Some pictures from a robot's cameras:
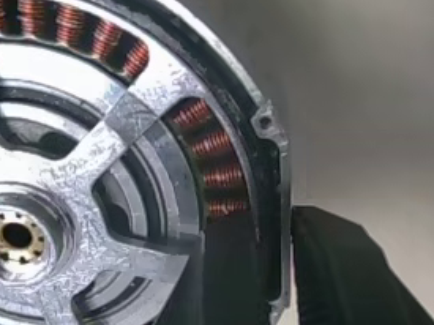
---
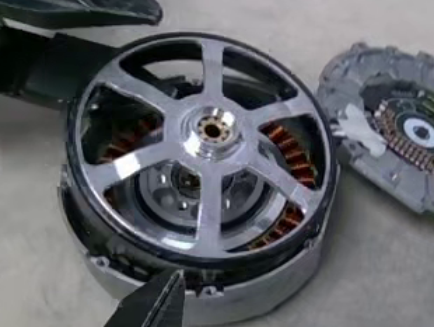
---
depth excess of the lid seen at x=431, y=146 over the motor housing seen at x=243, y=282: 4.8 cm
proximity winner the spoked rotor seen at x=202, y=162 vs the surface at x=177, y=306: the surface at x=177, y=306
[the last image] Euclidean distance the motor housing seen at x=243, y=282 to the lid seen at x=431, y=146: 9.7 cm
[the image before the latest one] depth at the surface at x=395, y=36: 11.7 cm
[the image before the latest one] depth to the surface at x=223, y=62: 8.6 cm
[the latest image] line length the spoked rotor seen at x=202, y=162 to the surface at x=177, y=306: 6.9 cm
